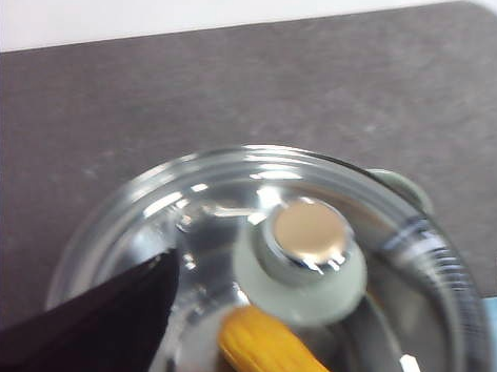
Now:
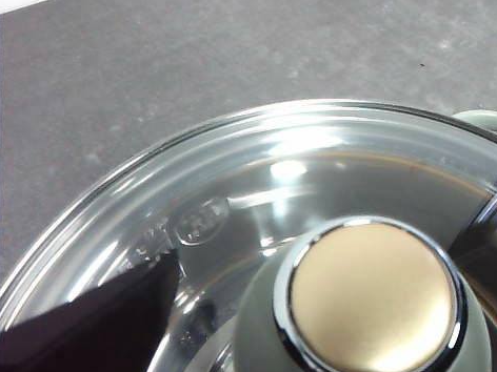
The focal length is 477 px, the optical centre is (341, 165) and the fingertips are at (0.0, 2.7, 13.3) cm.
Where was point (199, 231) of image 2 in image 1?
[192, 223]
